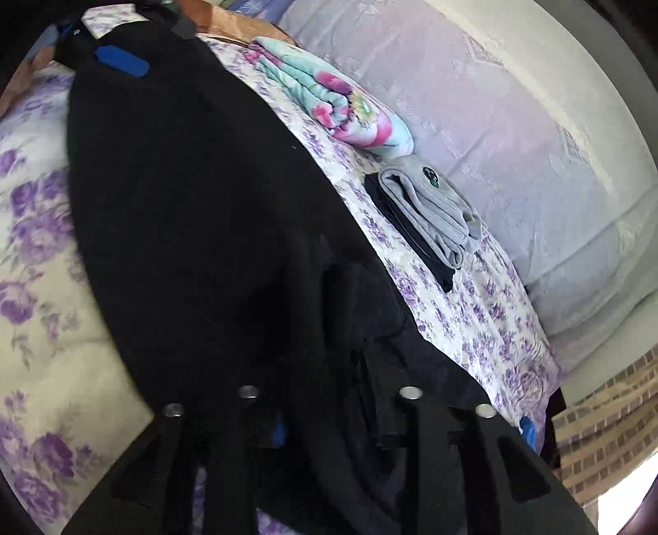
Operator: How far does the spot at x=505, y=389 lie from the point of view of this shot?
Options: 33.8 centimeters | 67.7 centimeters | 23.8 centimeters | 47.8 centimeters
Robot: 47.8 centimeters
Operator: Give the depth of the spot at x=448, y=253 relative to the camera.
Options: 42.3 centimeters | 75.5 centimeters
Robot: 42.3 centimeters
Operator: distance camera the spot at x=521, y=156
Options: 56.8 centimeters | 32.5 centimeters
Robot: 56.8 centimeters
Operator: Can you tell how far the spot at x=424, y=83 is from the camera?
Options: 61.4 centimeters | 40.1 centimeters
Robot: 61.4 centimeters
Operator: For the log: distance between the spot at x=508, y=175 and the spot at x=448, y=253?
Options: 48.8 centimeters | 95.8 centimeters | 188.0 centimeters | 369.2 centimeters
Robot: 48.8 centimeters
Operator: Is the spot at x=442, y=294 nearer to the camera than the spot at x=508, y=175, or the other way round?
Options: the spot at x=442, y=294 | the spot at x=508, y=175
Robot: the spot at x=442, y=294
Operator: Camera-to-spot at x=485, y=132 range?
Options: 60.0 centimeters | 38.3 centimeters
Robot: 60.0 centimeters
